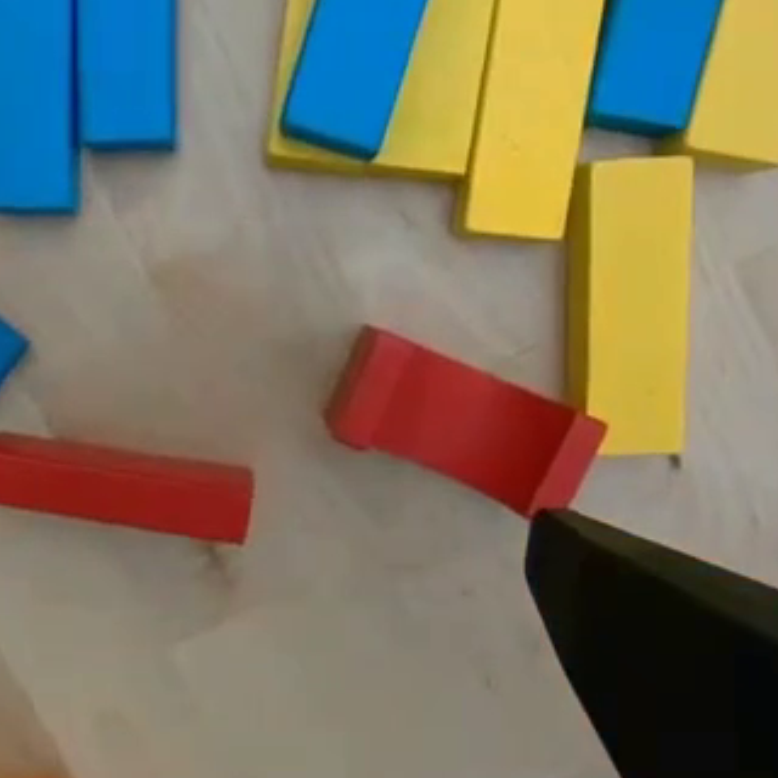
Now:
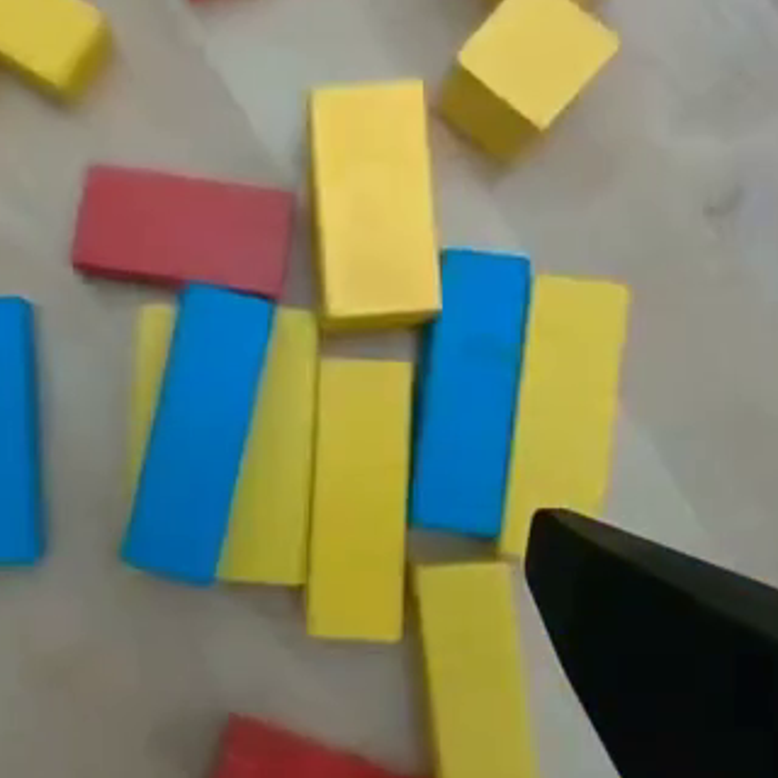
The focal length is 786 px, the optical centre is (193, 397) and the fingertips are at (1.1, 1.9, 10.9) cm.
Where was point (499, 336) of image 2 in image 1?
out of view
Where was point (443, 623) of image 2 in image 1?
[611, 223]
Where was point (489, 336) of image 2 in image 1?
out of view
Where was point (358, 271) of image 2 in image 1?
out of view
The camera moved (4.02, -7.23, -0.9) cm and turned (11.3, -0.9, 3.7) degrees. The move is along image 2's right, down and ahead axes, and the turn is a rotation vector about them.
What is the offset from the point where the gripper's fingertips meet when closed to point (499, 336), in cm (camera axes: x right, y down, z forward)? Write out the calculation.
Same point in image 1: out of view, so can't triangulate
Depth by eye: about 21.1 cm
Right of the camera = (x - centre x) * depth / focal length = (499 - 193) * 21.1 / 786 = 8.2 cm
Down from the camera = (y - centre y) * depth / focal length = (336 - 397) * 21.1 / 786 = -1.6 cm
From the fingertips = (right, down, depth) - fingertips = (8.2, -1.6, 21.1) - (1.1, 1.9, 10.9) = (7.1, -3.5, 10.2) cm
Between the fingers? no
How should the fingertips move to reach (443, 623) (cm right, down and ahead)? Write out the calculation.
Same point in image 1: (611, 223)
Lens distortion: small
Corrected for the turn = (611, 223) rotated by (-11.3, 0.9, -3.7) degrees = (609, 354)
Disparity in y = 354 - 623 = -269 px
Pixels from centre = 354 - 397 = -43 px
Depth = (focal length * move down - pixels from centre * move ahead) / disparity = (786 * (-7.23) - (-43) * (-0.9)) / (-269) = (-5682.78 - 38.7) / (-269) = -5721.48 / (-269) = 21.3 cm
Right of the camera = (x - centre x) * depth / focal length = (443 - 193) * 21.3 / 786 = 6.8 cm
Down from the camera = (y - centre y) * depth / focal length = (623 - 397) * 21.3 / 786 = 6.1 cm
From the fingertips = (right, down, depth) - fingertips = (6.8, 6.1, 21.3) - (1.1, 1.9, 10.9) = (5.7, 4.2, 10.4) cm
Between the fingers? no
